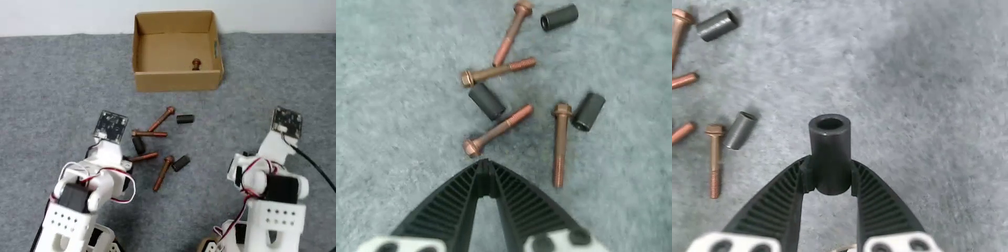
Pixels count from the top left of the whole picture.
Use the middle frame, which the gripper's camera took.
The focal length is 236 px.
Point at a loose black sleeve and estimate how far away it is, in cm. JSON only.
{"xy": [486, 101], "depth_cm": 21.4}
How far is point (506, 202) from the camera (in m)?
0.10
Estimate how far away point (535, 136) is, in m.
0.22
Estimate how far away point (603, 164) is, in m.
0.22
